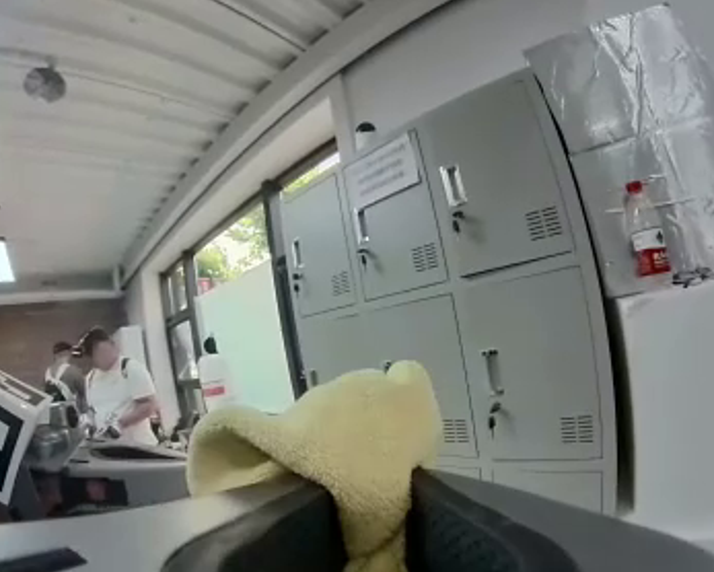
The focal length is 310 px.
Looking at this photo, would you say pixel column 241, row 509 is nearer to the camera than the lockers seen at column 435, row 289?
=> Yep.
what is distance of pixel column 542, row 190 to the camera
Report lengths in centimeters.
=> 59.9 centimeters.
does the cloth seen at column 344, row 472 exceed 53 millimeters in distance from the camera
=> Yep.
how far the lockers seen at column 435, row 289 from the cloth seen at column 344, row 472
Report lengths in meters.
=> Approximately 0.708 meters.
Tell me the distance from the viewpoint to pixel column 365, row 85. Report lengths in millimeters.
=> About 1491 millimeters from the camera.
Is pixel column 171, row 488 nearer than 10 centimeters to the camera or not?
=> Nope.
